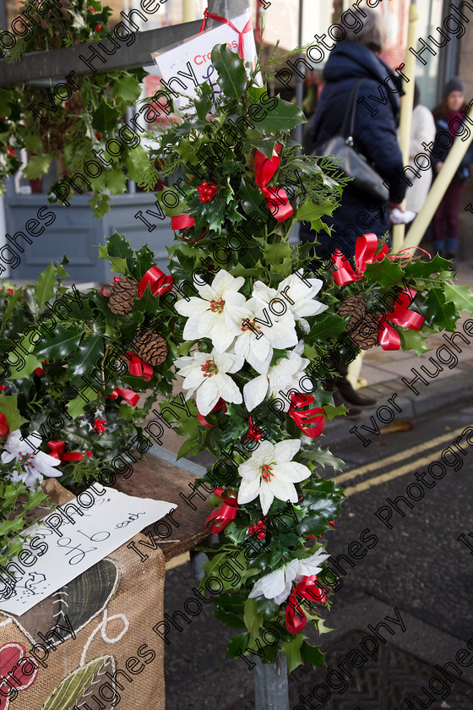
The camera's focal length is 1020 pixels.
larger by longest dimension, the red ribbon streamer @ (x=264, y=178) vs the pine cone @ (x=359, y=322): The red ribbon streamer.
